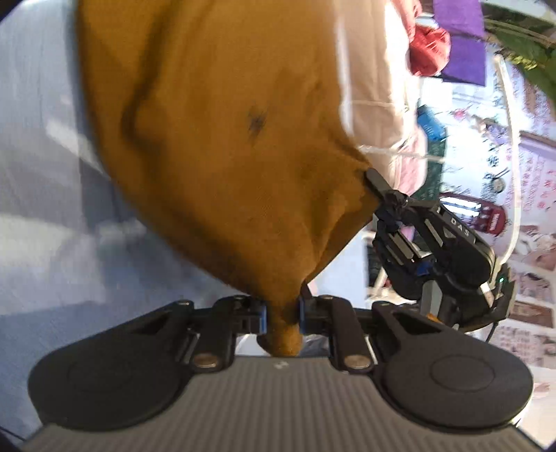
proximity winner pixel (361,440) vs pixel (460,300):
Pixel (361,440).
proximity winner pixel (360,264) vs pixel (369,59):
Pixel (360,264).
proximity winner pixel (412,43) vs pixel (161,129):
Pixel (161,129).
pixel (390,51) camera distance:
72.9 centimetres.
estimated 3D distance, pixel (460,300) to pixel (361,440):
18.9 centimetres.
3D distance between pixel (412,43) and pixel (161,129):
116.1 centimetres.
